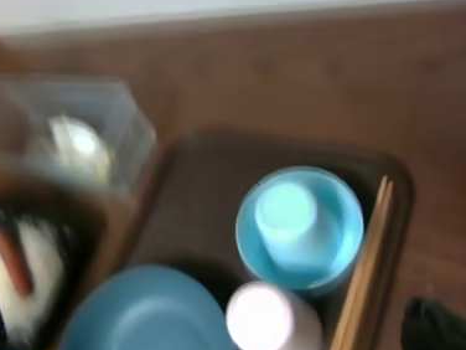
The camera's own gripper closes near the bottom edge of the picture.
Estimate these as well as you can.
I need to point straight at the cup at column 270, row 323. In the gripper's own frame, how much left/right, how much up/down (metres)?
Right: 0.06 m, down: 0.16 m.
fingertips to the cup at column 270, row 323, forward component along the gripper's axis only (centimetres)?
17 cm.
